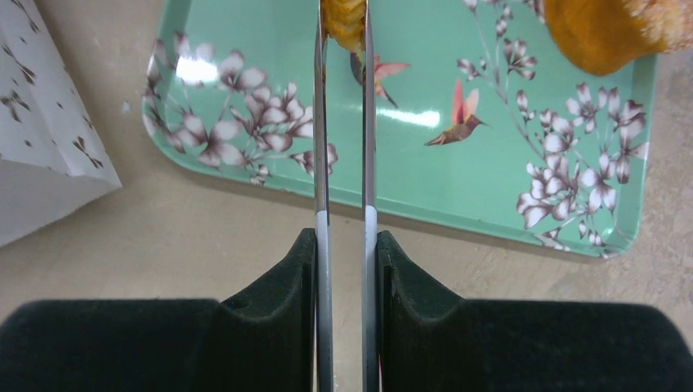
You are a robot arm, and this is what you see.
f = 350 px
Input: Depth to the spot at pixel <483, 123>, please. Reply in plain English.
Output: The camera depth at the spot at pixel <483, 123> is 31.3 cm.
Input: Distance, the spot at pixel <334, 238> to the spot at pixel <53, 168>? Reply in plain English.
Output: The distance of the spot at pixel <334, 238> from the spot at pixel <53, 168> is about 17.6 cm.
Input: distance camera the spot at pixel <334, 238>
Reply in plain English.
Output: The estimated depth of the spot at pixel <334, 238> from the camera is 27.5 cm.
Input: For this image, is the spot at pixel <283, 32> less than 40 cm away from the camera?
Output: Yes
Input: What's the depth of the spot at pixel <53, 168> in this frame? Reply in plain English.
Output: The camera sees the spot at pixel <53, 168> at a depth of 14.4 cm.
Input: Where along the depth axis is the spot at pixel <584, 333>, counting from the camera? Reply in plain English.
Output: The spot at pixel <584, 333> appears at a camera distance of 3.3 cm.
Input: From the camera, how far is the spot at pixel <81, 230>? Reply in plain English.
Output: The depth of the spot at pixel <81, 230> is 22.5 cm.
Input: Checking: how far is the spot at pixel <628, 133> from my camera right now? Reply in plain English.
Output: The depth of the spot at pixel <628, 133> is 36.5 cm.
